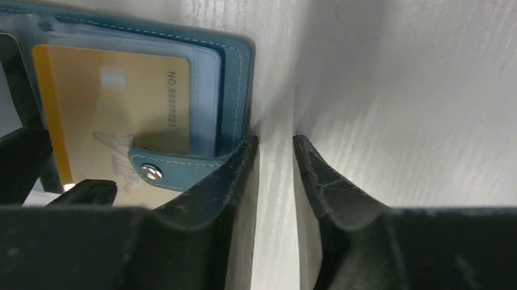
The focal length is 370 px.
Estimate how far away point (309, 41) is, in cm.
12.7
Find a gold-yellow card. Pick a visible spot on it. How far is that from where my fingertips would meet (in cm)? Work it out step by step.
Where the fingertips would meet: at (274, 141), depth ~ 15.0 cm
Gold-yellow card: at (114, 94), depth ~ 14.0 cm
Forward = object depth - fingertip depth = 14.0 - 15.0 = -1.0 cm
Right of the fingertips ~ -6.1 cm
Down from the fingertips ~ -1.9 cm
Total distance = sqrt(forward**2 + right**2 + down**2) = sqrt((-1.0)**2 + (-6.1)**2 + (-1.9)**2) = 6.5 cm
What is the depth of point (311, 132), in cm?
14.9
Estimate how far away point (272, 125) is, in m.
0.15
